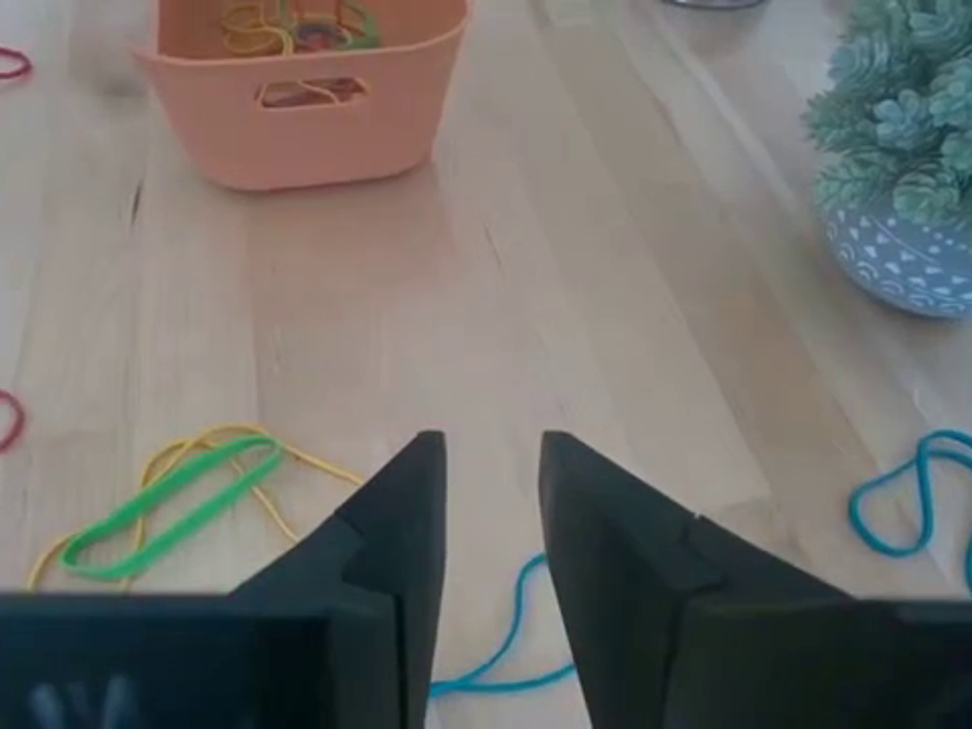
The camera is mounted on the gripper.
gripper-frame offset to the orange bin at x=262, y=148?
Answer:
8.6 cm to the left, then 4.3 cm up, then 21.2 cm forward
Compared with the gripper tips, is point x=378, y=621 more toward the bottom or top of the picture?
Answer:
bottom
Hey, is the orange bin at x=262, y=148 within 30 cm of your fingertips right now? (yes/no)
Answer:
yes
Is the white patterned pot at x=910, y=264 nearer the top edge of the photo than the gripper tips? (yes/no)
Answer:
yes
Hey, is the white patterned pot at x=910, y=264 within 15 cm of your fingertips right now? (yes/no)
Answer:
no
